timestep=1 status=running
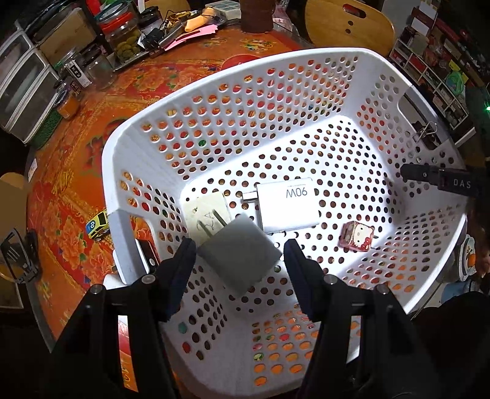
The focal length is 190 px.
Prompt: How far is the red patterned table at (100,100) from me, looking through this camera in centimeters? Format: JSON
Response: {"value_cm": 34.1}

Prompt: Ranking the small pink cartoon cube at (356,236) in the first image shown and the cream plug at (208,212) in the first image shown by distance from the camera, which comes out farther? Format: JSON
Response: {"value": "cream plug"}

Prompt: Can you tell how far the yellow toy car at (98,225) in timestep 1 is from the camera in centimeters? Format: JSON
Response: {"value_cm": 21.3}

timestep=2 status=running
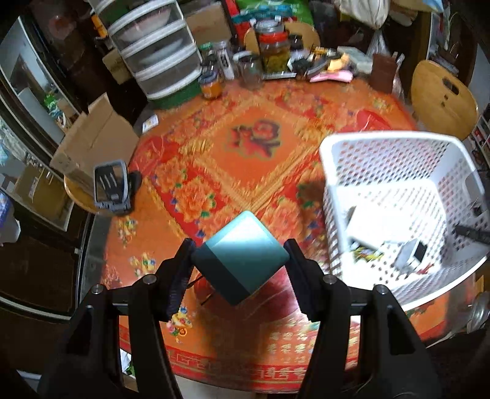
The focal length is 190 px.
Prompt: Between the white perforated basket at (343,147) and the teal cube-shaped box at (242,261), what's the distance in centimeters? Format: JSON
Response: {"value_cm": 20.9}

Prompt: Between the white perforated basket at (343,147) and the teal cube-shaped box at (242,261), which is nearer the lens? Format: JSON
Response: {"value": "teal cube-shaped box"}

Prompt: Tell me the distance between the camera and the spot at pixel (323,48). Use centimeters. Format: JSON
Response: {"value_cm": 53.4}

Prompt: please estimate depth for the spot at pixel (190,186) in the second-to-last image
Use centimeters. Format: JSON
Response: {"value_cm": 23.2}

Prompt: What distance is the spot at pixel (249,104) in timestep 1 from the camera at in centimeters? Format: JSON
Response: {"value_cm": 17.0}

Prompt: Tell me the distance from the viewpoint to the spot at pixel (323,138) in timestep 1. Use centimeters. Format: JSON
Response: {"value_cm": 23.7}

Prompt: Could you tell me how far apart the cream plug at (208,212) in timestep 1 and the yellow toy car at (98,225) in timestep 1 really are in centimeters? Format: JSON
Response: {"value_cm": 17.0}

